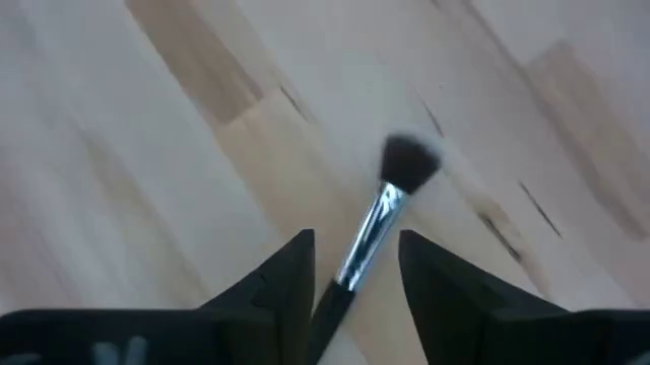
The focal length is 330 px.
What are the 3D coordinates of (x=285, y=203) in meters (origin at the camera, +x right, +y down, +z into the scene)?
(-0.018, 0.009, 0.149)

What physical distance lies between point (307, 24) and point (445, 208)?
0.342 feet

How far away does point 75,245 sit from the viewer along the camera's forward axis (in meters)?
0.15

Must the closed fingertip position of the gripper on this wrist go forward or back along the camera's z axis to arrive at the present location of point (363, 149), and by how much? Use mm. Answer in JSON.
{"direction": "forward", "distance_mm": 39}

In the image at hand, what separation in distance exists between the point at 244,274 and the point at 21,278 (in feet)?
0.35

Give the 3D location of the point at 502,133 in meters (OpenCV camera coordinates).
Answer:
(0.078, -0.022, 0.144)

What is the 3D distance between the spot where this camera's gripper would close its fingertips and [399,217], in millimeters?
43

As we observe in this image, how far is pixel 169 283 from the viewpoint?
15.1 centimetres

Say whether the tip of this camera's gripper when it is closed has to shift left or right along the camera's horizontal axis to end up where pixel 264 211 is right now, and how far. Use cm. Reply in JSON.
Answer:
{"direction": "left", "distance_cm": 3.8}

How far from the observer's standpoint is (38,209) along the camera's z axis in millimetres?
156

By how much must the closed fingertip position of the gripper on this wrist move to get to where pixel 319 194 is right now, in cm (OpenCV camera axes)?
(-1.3, -1.4, 3.9)

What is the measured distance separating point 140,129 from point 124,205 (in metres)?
0.04

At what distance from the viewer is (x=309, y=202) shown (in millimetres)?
148

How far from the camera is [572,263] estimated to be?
141 mm

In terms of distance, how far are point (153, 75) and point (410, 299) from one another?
149 millimetres

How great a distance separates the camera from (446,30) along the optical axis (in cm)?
14.8

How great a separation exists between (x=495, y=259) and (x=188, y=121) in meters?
0.15

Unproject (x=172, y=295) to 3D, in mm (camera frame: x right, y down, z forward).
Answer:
(-70, 51, 150)

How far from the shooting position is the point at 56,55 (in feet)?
0.52

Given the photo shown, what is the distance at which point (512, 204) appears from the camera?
14.3 centimetres

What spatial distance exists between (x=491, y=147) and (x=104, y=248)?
0.600 feet

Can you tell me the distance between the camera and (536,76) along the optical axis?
144 millimetres
